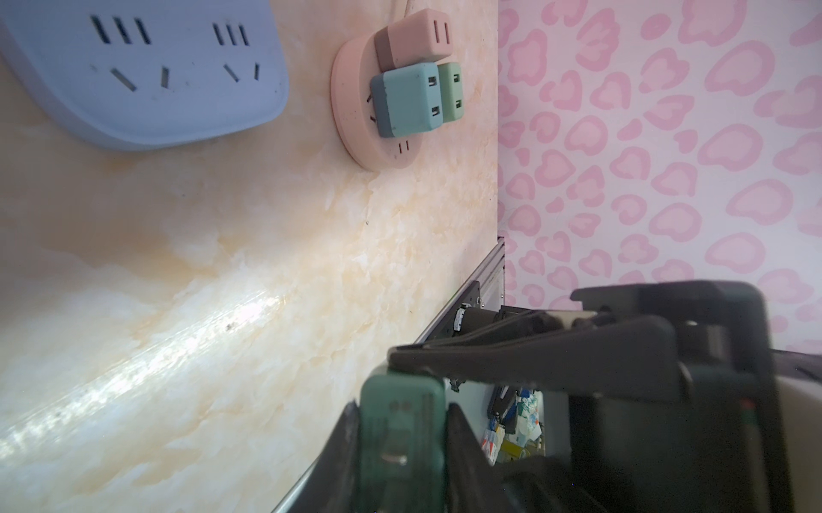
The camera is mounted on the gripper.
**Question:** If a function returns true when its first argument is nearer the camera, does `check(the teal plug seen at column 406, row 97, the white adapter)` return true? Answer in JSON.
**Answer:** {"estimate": "no"}

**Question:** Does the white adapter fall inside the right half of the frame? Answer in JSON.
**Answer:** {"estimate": "no"}

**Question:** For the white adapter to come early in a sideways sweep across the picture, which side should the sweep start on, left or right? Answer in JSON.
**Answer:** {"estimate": "left"}

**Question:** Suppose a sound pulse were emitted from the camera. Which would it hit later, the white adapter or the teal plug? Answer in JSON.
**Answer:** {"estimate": "the teal plug"}

